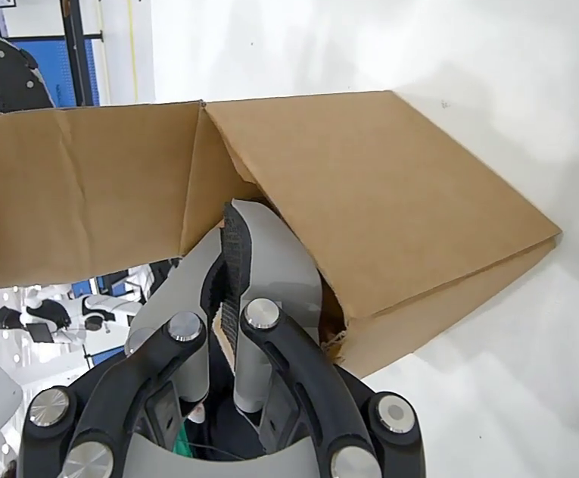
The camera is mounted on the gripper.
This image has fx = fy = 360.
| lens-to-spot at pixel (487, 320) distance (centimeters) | 13.1 |
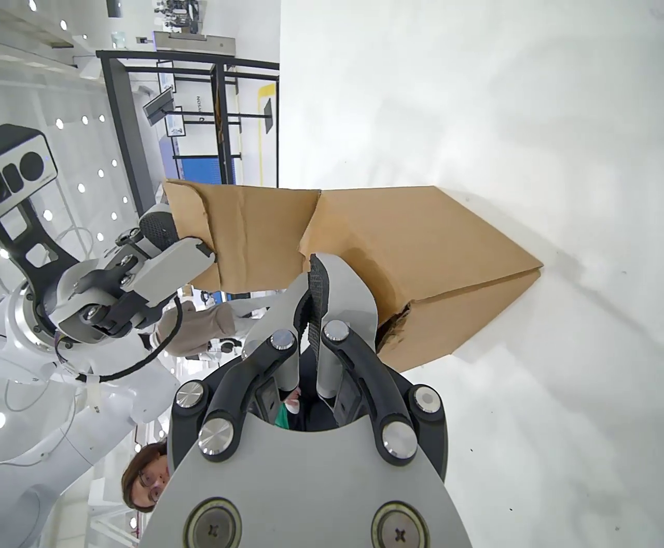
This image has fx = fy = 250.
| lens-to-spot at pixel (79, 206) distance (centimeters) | 421.1 |
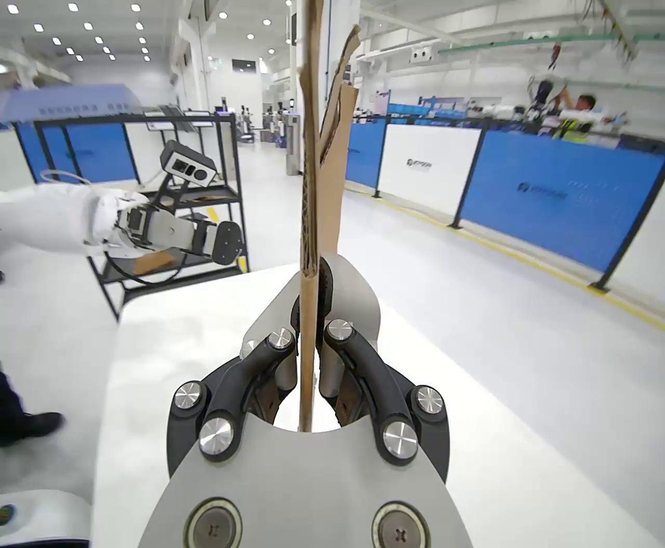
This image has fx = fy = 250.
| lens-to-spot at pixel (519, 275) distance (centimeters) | 196.0 |
